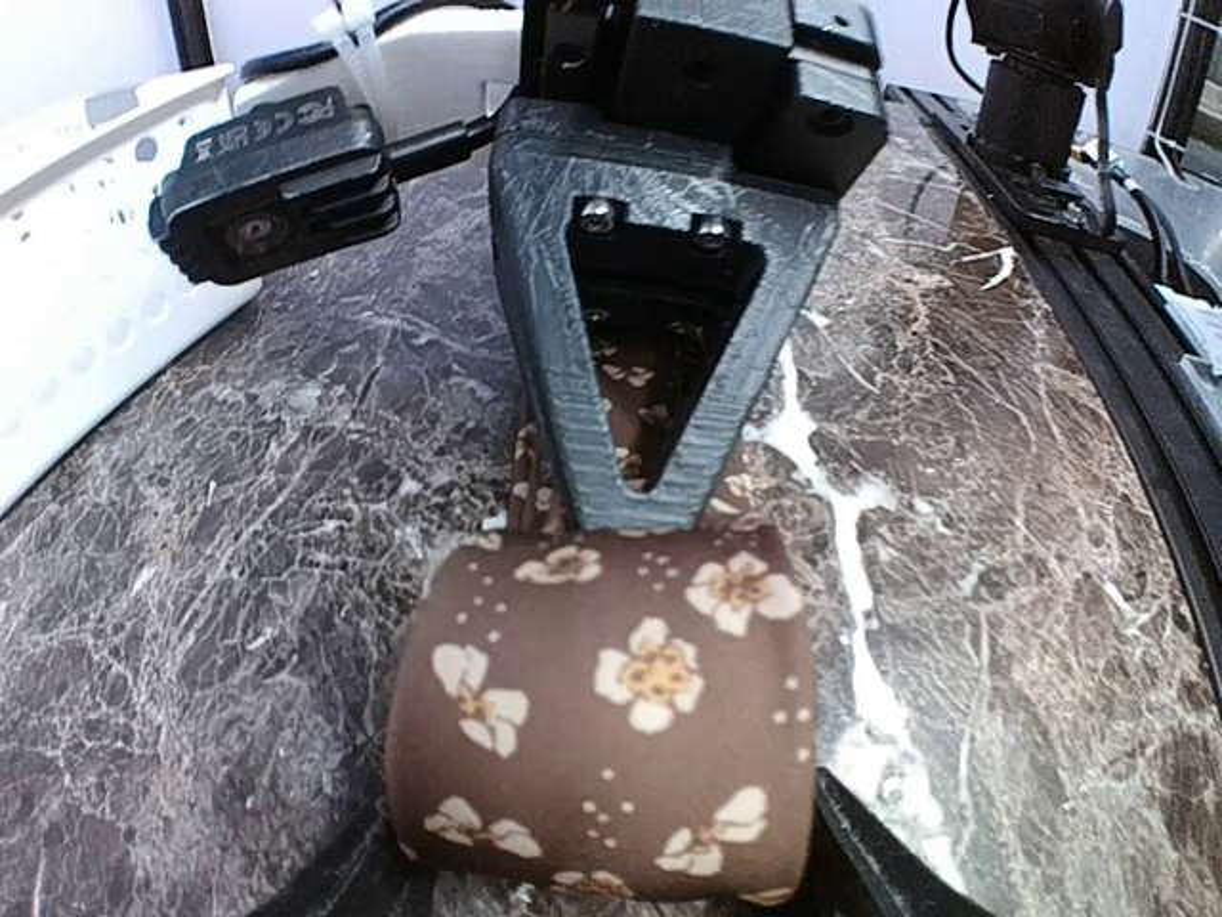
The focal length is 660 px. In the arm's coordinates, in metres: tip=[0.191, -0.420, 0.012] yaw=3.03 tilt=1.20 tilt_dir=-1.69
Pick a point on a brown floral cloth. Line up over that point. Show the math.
Brown floral cloth: pixel (604, 711)
Where the gripper would land: (610, 808)
Error right in the image ~ -0.001 m
Error up in the image ~ 0.000 m
Image right, in the arm's axes = (cos(yaw), sin(yaw)) = (cos(3.03), sin(3.03)) = (-0.994, 0.111)
Image up, in the arm's axes = (-sin(yaw), cos(yaw)) = (-0.111, -0.994)
Move = error right * image right + error up * image up = -0.001 * (-0.994, 0.111) + 0.000 * (-0.111, -0.994) = (0.001, 0.000) m
New position = tip + move = (0.191, -0.420) + (0.001, 0.000) = (0.192, -0.420) m
Length of the move = sqrt(0.001**2 + 0.000**2) = 0.001 m
Already lined up (within 0.02 m)? 0.001 < 0.02, so yes
